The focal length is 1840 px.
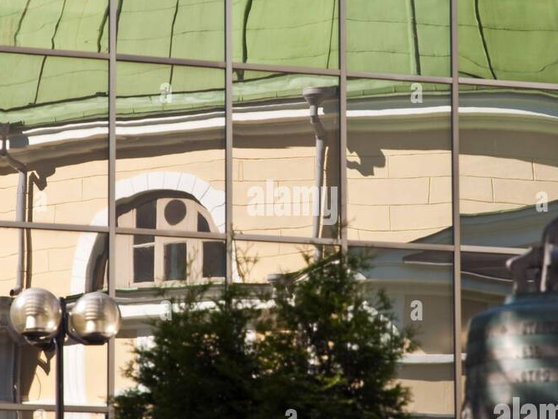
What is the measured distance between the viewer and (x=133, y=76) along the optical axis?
2776 cm

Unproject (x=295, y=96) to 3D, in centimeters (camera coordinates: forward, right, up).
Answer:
(2838, 25, 174)

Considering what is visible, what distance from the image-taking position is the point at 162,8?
28086mm

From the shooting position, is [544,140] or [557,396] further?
[544,140]

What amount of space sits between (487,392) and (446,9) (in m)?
18.2

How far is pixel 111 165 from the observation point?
27.3 meters

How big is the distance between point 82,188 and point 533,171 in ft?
23.6

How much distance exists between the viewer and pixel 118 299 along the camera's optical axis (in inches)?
1056

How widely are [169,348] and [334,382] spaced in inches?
120

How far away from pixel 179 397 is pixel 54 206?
8.03 meters

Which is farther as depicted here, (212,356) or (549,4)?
(549,4)

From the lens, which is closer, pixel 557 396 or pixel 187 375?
pixel 557 396

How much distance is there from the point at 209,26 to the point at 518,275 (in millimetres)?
16936

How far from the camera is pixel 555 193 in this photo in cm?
2917

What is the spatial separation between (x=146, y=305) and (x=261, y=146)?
3.11 m

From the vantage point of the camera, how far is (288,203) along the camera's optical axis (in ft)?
91.6

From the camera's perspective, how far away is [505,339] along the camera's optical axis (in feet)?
38.1

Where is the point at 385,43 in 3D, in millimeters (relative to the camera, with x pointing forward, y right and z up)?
(28944, 1672, 2610)

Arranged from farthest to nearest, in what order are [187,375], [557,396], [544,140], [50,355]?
[544,140] → [50,355] → [187,375] → [557,396]

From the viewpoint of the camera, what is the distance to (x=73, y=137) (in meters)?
27.3

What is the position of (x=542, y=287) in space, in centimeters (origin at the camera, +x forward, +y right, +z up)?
(1171, 168, -49)

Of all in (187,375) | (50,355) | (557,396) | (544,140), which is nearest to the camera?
(557,396)

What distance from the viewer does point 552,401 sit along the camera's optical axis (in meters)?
11.3
